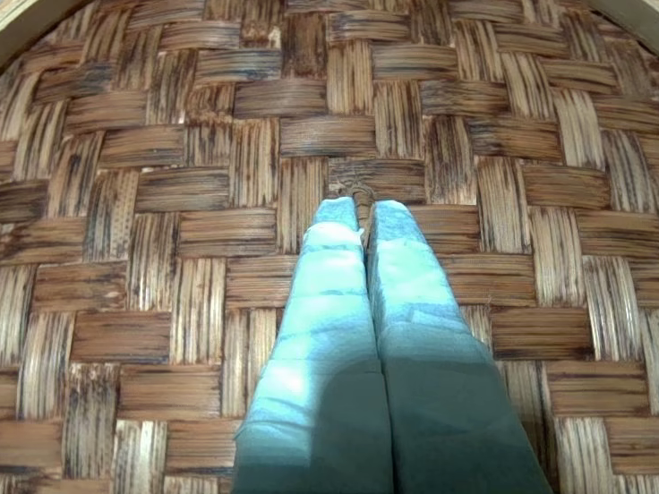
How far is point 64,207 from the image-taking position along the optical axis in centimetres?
15.7

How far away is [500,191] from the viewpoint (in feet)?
0.521

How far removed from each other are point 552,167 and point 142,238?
0.369 feet

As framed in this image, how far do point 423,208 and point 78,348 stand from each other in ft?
0.314

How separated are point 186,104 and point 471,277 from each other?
0.094m

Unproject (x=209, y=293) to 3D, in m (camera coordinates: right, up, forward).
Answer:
(-0.030, -0.012, 0.147)

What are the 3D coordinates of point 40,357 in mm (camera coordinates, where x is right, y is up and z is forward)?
(-72, -27, 142)

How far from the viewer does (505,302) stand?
14.8cm

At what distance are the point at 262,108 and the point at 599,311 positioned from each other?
10.6cm

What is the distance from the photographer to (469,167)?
16.1cm

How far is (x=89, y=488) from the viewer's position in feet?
0.435

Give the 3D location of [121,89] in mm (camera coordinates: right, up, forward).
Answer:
(-62, 47, 171)

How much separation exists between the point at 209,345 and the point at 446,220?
6.9cm

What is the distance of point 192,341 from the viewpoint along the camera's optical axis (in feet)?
0.468

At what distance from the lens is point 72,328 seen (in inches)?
5.71

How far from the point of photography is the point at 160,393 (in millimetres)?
139

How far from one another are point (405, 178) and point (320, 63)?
0.149 feet

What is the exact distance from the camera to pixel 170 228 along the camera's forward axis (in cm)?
15.4
